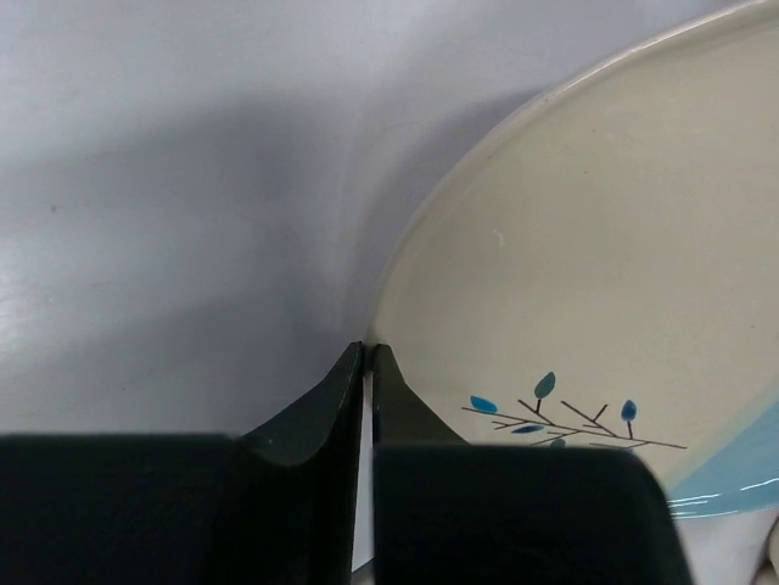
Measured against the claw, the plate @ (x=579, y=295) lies right.
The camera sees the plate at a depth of 15 centimeters.
